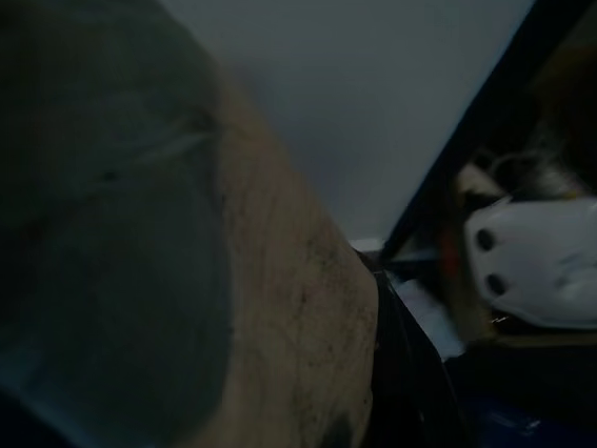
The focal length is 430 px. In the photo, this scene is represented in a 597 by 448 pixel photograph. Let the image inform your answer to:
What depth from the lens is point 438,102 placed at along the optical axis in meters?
0.32

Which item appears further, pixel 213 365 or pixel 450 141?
pixel 450 141

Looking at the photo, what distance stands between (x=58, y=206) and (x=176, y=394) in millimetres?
33

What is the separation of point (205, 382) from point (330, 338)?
2.0 centimetres

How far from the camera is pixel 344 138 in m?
0.37

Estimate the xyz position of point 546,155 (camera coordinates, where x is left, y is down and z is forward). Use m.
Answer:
(-0.488, -0.136, 0.837)

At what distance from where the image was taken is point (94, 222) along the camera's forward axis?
0.214ft

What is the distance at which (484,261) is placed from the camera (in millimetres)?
605

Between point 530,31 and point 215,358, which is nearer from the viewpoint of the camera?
point 215,358

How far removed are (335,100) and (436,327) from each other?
20.22 inches

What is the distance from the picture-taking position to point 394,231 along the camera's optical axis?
0.67 m

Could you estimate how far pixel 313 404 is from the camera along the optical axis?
6.3 centimetres

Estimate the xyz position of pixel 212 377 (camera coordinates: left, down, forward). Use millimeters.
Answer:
(13, 23, 65)

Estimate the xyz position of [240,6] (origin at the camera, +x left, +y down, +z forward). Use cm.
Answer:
(3.1, -11.7, 22.8)

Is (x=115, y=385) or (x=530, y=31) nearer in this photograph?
(x=115, y=385)

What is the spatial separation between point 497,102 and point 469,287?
0.36 meters

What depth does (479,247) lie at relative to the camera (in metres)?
0.61

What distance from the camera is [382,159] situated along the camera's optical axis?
0.42m

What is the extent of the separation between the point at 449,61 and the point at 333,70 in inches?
2.95

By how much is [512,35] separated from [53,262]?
0.28 meters

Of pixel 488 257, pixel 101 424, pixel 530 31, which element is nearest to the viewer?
pixel 101 424

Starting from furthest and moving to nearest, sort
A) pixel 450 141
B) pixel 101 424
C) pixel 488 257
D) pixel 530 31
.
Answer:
1. pixel 488 257
2. pixel 450 141
3. pixel 530 31
4. pixel 101 424

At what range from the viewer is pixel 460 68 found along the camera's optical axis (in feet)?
0.93
